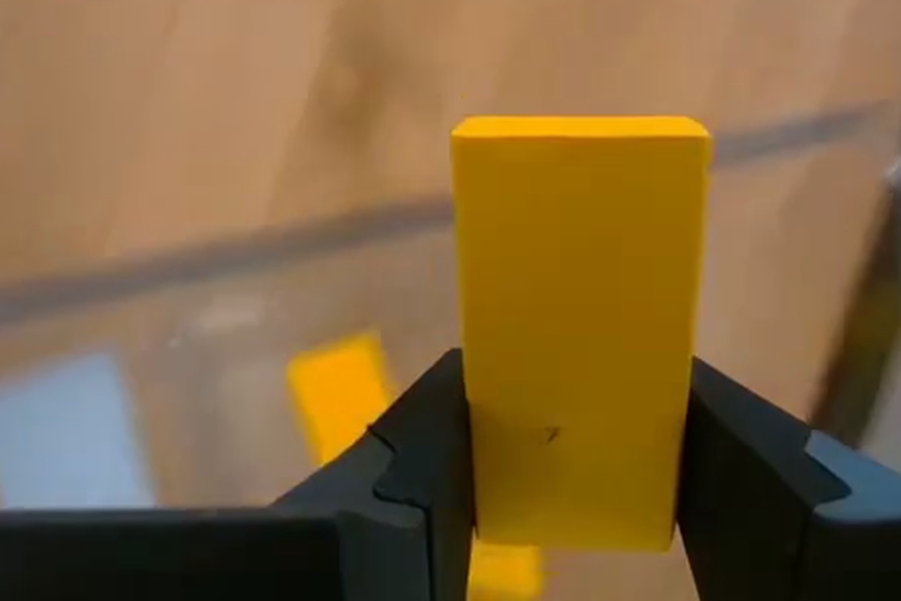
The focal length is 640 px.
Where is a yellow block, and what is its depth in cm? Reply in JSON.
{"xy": [578, 186], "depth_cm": 7.5}
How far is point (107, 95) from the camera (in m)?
0.202
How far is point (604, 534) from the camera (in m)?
0.093
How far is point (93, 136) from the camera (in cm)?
20.2
